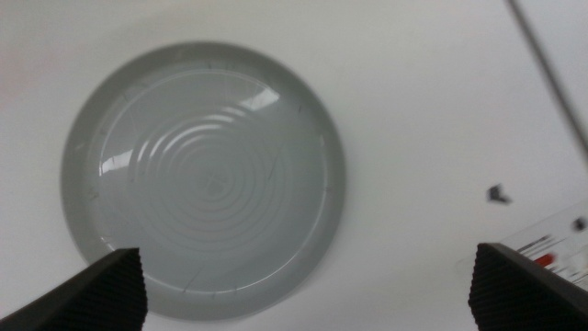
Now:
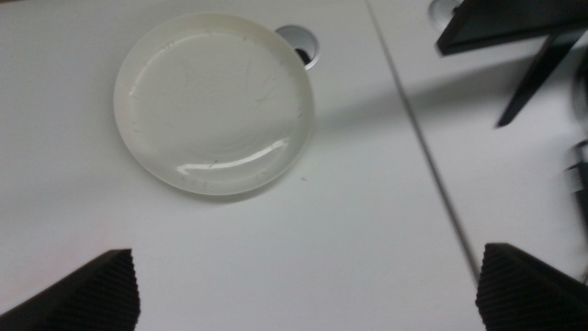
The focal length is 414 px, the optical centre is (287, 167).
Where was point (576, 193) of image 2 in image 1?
out of view
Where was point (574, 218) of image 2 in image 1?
out of view
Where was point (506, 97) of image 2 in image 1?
out of view
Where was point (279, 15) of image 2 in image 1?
out of view
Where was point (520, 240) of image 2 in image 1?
out of view
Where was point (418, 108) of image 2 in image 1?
out of view
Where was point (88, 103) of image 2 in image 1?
out of view
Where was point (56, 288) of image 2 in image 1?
on the gripper
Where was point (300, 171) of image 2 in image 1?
out of view
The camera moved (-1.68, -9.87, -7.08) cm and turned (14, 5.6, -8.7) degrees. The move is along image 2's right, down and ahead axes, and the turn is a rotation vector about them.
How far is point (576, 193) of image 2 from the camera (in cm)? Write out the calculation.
In image 1: out of view, so can't triangulate
Depth ≈ 44.0 cm
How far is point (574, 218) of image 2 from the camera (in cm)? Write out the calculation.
In image 1: out of view, so can't triangulate
Depth ≈ 43.6 cm
